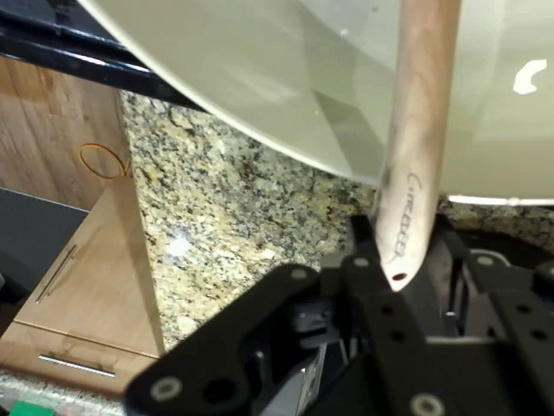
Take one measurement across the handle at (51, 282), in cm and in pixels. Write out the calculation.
Physical span ≈ 20.2 cm
Endpoints: (37, 303), (77, 246)
Apparent span = sqrt((77 - 37)^2 + (303 - 246)^2) = 70 px
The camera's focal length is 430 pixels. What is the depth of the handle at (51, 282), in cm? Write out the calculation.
Depth = focal length * physical span / apparent span = 430 * 20.2 / 70 = 124.1 cm
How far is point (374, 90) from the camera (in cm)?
18.4
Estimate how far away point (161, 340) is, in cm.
125.4
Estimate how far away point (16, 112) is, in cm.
160.5
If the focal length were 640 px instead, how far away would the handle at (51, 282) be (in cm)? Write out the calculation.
Depth = focal length * physical span / apparent span = 640 * 20.2 / 70 = 184.7 cm
